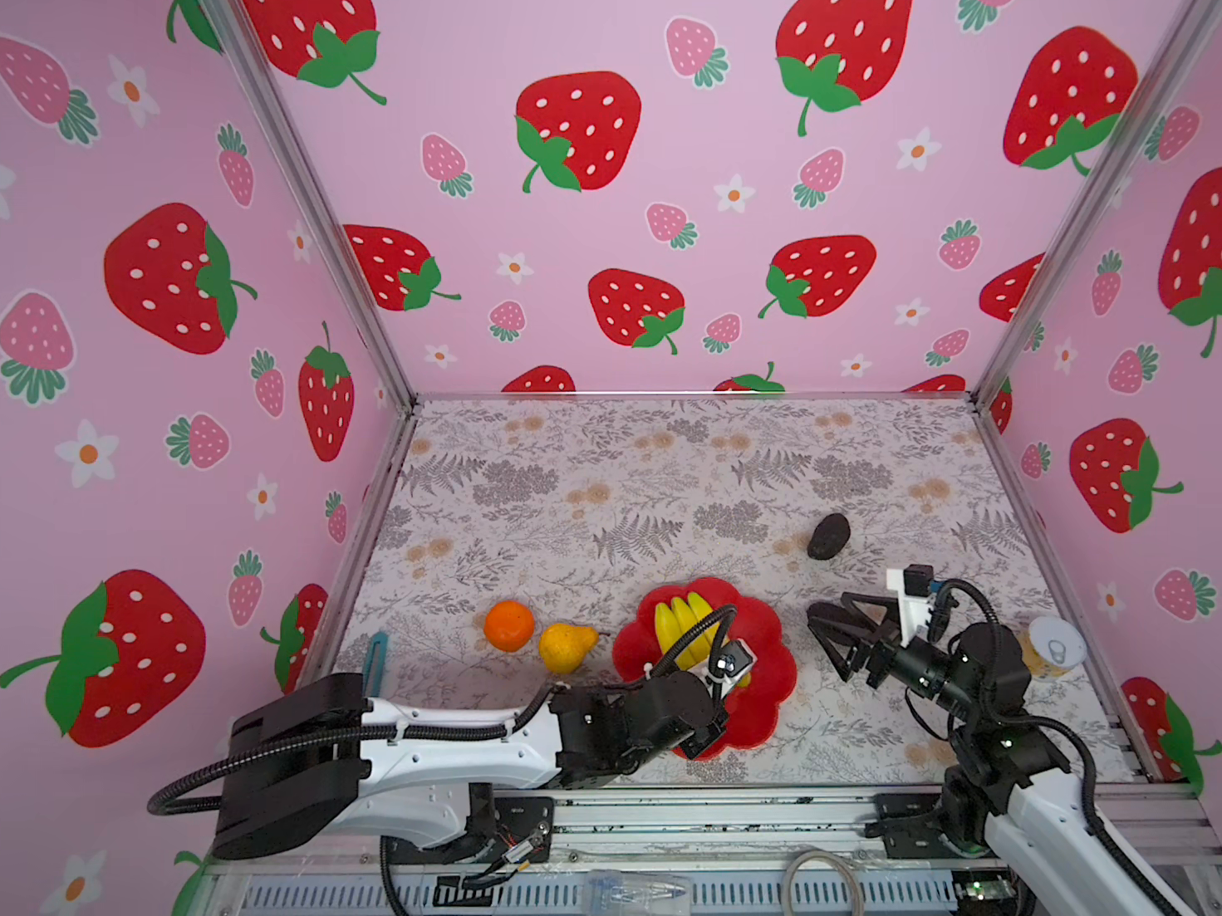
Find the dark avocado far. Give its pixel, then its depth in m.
(830, 535), 0.995 m
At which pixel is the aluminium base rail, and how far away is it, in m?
(553, 849), 0.743 m
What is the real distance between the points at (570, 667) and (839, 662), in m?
0.37
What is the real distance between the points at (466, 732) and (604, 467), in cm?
66.3
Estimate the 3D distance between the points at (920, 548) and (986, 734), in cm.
41.9
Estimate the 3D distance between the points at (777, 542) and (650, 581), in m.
0.23
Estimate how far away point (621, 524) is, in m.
1.05
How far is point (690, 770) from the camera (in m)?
0.80
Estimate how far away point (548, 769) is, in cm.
53.8
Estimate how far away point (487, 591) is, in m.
0.97
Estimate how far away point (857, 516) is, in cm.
106.4
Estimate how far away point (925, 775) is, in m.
0.80
